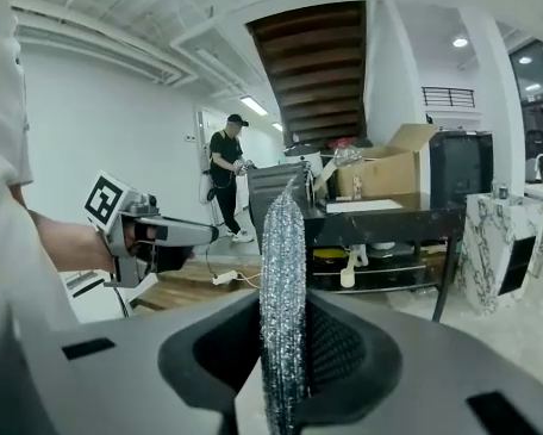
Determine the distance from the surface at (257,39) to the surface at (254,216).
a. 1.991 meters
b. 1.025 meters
a.

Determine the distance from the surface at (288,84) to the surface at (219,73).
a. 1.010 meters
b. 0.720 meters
a.

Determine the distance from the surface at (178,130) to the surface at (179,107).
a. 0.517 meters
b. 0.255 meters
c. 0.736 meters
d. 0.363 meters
d.

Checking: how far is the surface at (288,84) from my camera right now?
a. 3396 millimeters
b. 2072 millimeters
b.

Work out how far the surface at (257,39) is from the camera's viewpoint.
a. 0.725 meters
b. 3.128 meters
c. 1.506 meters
c.

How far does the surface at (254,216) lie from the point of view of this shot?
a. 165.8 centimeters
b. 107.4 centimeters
a.

